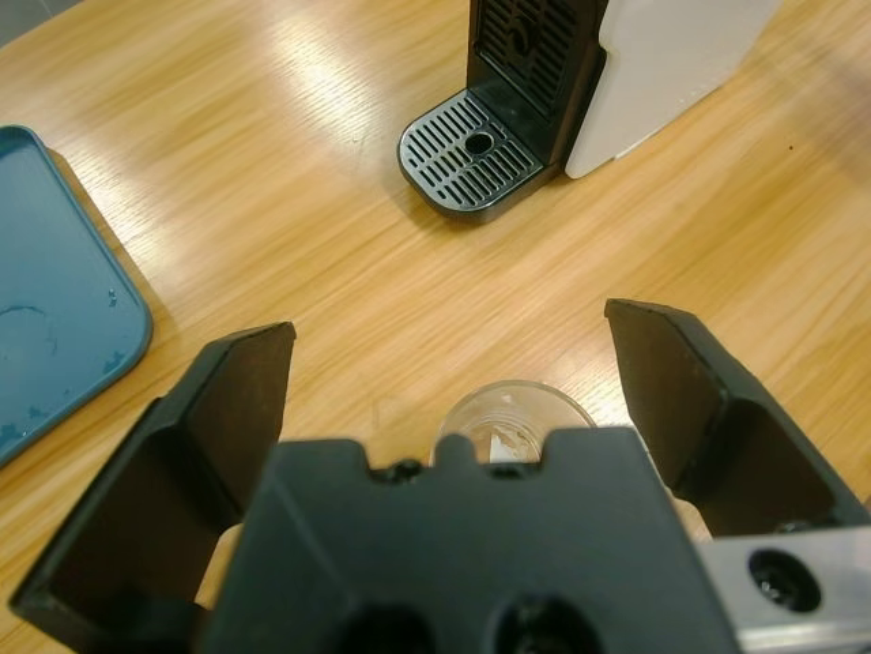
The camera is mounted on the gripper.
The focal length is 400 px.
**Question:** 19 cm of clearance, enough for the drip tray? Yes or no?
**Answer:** Yes.

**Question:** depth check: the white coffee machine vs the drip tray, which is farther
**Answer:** The drip tray.

